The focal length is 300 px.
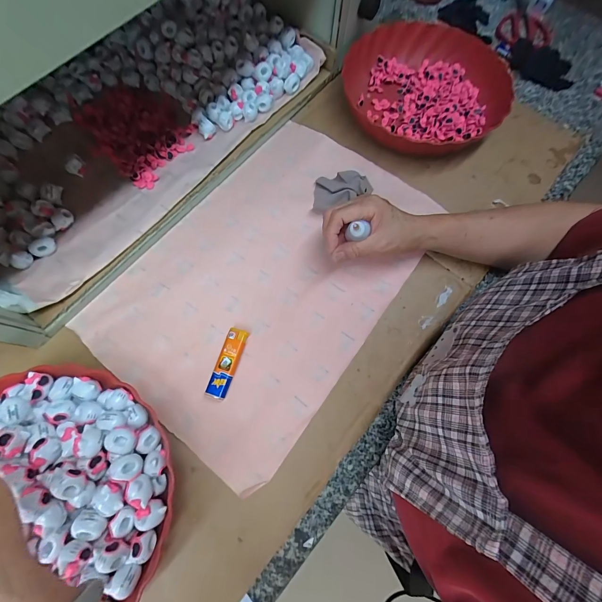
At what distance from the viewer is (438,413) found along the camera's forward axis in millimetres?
227

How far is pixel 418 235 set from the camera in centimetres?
34.5

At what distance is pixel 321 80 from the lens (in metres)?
0.475

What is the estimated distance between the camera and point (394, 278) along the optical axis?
1.291ft

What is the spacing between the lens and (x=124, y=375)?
341 millimetres

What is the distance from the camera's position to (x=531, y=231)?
35.4 cm

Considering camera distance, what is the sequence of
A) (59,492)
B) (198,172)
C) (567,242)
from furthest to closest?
(198,172) → (567,242) → (59,492)

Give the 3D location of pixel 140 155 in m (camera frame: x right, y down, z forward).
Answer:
(-0.218, -0.198, 0.409)

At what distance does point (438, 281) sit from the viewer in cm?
39.2

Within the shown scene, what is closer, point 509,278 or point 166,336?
point 509,278

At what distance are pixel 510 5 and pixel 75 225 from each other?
0.868 m

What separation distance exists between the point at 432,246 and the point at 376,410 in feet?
0.671

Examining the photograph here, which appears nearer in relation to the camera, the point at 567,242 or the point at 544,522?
the point at 544,522

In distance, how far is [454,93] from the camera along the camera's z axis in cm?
47.6

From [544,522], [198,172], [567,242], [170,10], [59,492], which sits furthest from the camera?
[170,10]

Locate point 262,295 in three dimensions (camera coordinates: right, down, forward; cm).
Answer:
(-4.9, -0.7, 37.8)

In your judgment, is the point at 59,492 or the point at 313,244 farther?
the point at 313,244

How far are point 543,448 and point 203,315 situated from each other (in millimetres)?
331

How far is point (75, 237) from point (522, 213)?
0.555 meters

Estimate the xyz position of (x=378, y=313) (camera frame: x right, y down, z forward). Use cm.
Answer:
(9.6, 1.6, 37.3)

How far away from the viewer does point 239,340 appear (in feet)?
1.147

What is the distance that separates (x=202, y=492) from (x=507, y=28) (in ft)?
2.929

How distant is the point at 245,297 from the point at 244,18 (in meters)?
0.438
